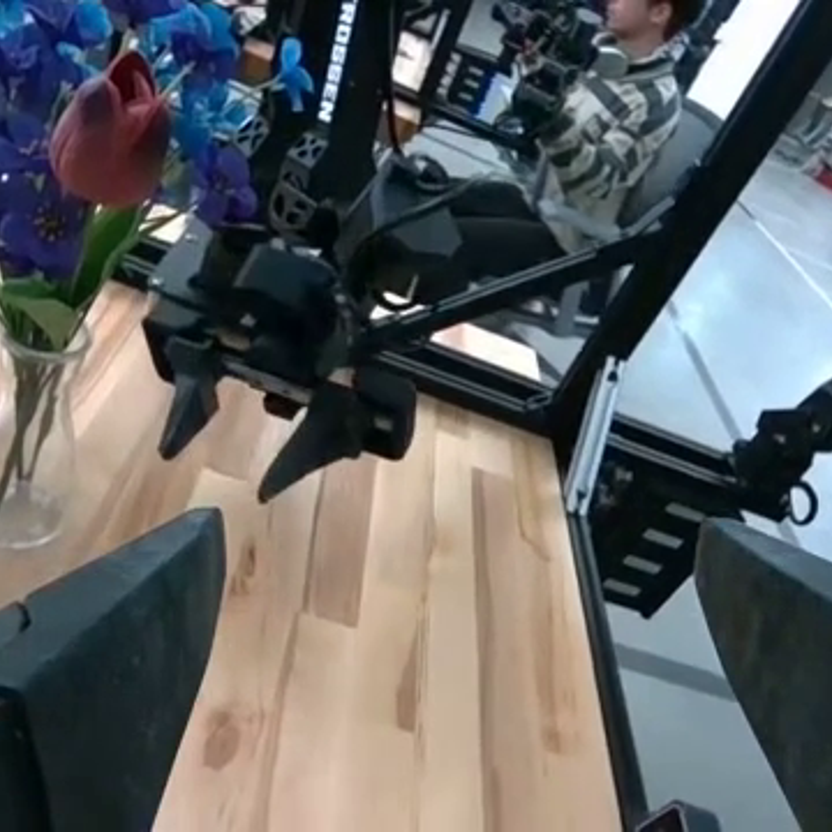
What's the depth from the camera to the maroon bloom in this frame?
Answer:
About 26.8 centimeters.
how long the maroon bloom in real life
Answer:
About 5.5 centimeters.
